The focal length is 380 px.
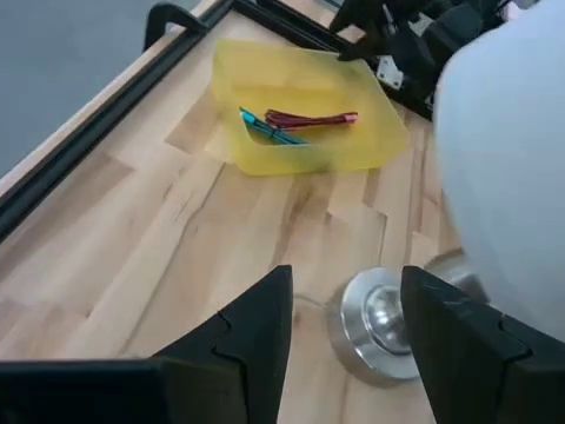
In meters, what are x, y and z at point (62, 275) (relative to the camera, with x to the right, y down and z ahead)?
(-0.205, 0.059, 0.372)

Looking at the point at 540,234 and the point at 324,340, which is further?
the point at 324,340

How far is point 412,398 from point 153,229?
0.340 metres

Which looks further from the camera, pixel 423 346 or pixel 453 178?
pixel 453 178

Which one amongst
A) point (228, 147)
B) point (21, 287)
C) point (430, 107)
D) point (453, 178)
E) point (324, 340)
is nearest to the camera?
point (453, 178)

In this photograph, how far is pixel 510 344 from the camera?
6.0 centimetres

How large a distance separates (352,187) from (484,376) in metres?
0.499

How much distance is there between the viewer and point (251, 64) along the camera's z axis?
56.1cm

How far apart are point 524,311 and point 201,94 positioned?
0.496 meters

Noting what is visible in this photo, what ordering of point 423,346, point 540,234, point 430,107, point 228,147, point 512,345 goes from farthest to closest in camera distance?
point 430,107
point 228,147
point 540,234
point 423,346
point 512,345

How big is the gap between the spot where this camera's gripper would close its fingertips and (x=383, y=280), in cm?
34.7

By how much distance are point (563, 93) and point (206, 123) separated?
44.7cm

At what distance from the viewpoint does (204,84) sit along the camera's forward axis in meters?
0.568

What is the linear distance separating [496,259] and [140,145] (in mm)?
421

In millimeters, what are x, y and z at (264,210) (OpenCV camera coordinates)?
(-22, -2, 484)

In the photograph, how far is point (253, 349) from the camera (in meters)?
0.063

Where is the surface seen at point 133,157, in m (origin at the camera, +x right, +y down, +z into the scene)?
(-0.175, -0.065, 0.466)

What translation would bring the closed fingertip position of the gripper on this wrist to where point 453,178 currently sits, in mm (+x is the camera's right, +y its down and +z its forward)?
(68, -37, 80)

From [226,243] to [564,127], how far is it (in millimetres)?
354

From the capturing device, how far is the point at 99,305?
368 millimetres

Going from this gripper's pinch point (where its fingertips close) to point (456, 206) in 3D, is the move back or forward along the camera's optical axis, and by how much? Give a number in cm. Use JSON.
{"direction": "forward", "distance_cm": 8.0}

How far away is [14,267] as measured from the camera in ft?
1.191

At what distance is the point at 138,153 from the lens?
18.51 inches

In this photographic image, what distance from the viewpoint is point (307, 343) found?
40.7 centimetres

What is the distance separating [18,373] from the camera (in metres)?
0.037

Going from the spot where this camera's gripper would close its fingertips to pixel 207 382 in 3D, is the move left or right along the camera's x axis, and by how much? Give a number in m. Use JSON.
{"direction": "left", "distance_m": 0.028}

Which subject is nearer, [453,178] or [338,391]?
[453,178]
